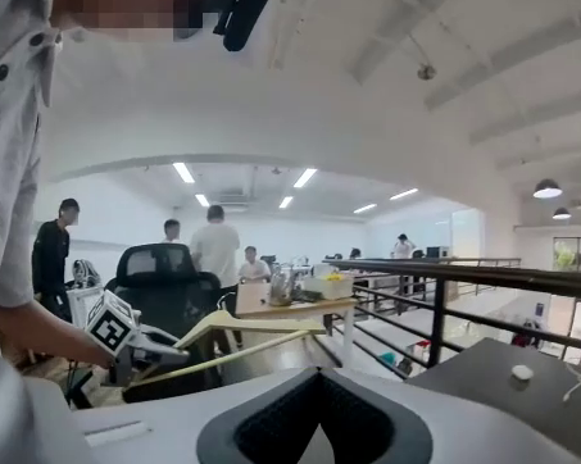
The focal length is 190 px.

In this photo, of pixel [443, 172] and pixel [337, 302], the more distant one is pixel [443, 172].
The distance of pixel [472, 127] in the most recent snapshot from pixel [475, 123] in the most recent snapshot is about 0.15m.
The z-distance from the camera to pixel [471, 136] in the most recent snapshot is 3.11m.
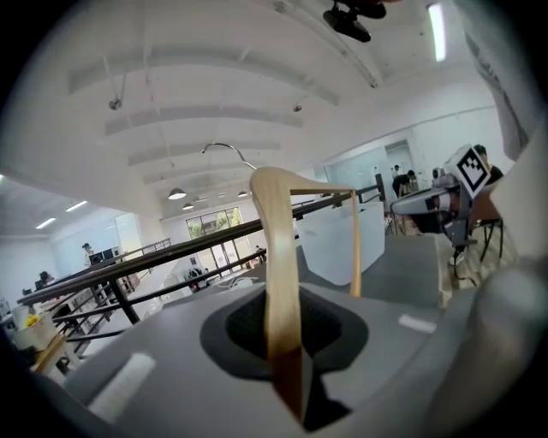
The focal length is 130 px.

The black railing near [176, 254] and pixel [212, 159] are 5.04m apart.
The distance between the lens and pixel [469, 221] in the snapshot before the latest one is 3.88m.
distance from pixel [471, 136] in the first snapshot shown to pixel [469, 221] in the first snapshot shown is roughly 2.15m
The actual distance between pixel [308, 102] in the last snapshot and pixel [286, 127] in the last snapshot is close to 1.30m.
